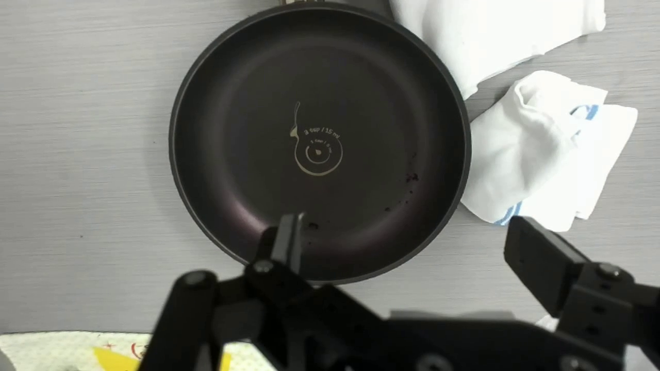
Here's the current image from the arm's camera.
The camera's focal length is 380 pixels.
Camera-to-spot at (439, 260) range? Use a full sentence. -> The distance between the camera and the spot at (439, 260) comes out to 51.0 cm.
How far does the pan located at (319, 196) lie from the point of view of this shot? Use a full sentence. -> In this image, the depth of the pan located at (319, 196) is roughly 47.3 cm.
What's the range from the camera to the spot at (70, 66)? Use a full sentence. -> The spot at (70, 66) appears at a camera distance of 42.6 cm.
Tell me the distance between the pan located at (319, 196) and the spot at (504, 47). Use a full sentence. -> The straight-line distance between the pan located at (319, 196) and the spot at (504, 47) is 25.8 cm.
